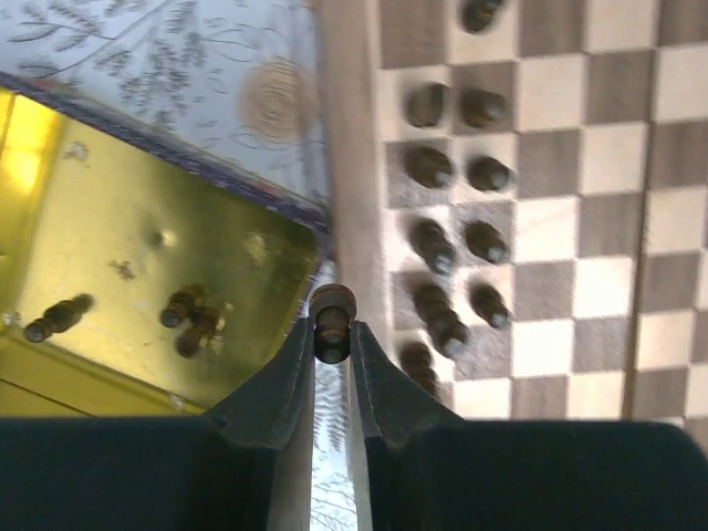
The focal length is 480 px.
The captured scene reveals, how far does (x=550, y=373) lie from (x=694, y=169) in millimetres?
116

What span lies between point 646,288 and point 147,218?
25.3 cm

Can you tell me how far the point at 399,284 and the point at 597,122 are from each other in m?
0.115

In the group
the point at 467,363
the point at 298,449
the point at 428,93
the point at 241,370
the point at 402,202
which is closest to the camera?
the point at 298,449

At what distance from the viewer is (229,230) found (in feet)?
0.809

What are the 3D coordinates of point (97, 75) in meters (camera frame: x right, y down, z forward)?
(-0.126, -0.093, 0.230)

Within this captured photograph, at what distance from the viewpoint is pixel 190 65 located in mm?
229

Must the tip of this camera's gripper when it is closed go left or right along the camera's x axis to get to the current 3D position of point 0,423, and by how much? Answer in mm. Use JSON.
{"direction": "left", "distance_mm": 19}

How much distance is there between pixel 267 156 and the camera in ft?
0.790

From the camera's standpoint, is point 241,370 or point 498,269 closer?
point 498,269

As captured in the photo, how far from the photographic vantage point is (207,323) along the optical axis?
249 mm

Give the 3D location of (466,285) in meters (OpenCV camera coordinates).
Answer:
(0.055, 0.010, 0.233)

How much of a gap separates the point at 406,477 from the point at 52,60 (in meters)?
0.267

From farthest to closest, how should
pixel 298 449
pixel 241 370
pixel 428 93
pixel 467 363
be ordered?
pixel 241 370 > pixel 467 363 > pixel 428 93 > pixel 298 449

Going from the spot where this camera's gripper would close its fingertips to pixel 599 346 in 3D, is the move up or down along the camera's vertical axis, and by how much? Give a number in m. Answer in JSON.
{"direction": "down", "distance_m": 0.021}

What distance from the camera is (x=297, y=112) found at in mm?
236

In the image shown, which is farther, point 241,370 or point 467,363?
point 241,370

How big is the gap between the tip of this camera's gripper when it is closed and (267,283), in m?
0.113

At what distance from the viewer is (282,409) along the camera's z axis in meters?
0.079

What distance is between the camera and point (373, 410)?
80 millimetres

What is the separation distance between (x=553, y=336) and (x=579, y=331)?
1.3cm

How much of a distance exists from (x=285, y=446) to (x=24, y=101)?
245 millimetres

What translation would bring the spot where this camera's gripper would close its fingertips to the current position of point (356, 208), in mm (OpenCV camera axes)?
(7, -47, 75)

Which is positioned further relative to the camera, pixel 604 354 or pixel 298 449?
pixel 604 354

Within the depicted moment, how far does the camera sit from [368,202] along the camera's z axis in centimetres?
22.3

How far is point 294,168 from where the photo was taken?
24.3cm

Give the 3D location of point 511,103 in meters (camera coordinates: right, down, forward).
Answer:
(0.070, -0.072, 0.212)
